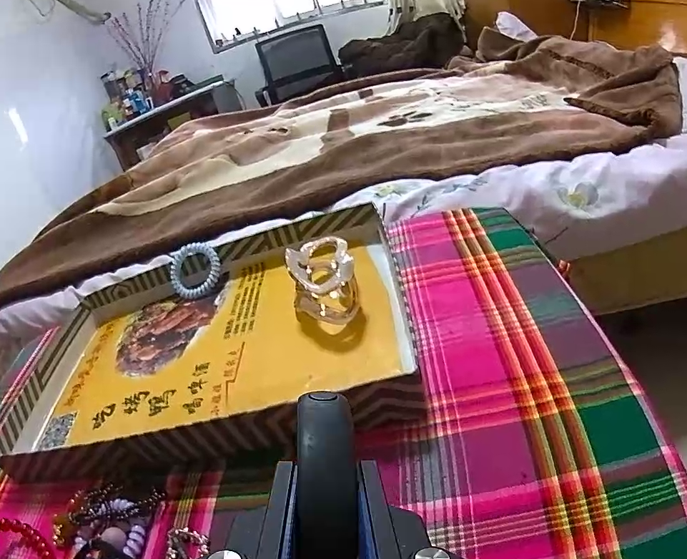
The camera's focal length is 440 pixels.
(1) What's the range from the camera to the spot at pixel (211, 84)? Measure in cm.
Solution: about 228.3 cm
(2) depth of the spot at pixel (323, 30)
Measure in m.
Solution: about 2.369 m
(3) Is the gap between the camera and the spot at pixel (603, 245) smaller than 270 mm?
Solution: nope
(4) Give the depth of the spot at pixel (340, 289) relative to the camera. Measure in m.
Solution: about 0.303 m
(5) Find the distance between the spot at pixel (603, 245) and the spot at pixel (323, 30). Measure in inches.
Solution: about 93.3 in
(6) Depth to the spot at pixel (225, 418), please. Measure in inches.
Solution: about 8.3 in
